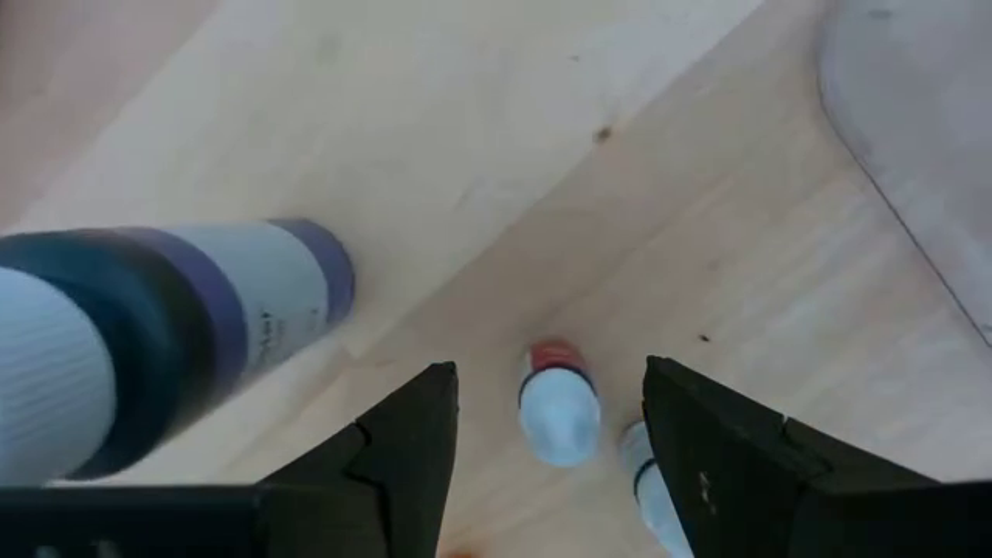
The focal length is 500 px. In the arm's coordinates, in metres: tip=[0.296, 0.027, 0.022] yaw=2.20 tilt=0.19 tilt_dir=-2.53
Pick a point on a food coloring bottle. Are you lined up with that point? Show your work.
Food coloring bottle: at (560, 406)
Going straight down, the gripper lands at: (544, 364)
Gap right in the image ≈ 0.002 m
Gap up in the image ≈ -0.007 m
Image right, in the arm's axes = (cos(yaw), sin(yaw)) = (cos(2.20), sin(2.20)) = (-0.589, 0.808)
Image up, in the arm's axes = (-sin(yaw), cos(yaw)) = (-0.808, -0.589)
Move = gap right * image right + gap up * image up = 0.002 * (-0.589, 0.808) + (-0.007) * (-0.808, -0.589) = (0.004, 0.006) m
Goal = tip + move = (0.296, 0.027) + (0.004, 0.006) = (0.300, 0.033) m
Length of the move = sqrt(0.004^2 + 0.006^2) = 0.007 m
Lined up (within 0.02 m)? 0.007 < 0.02, so yes
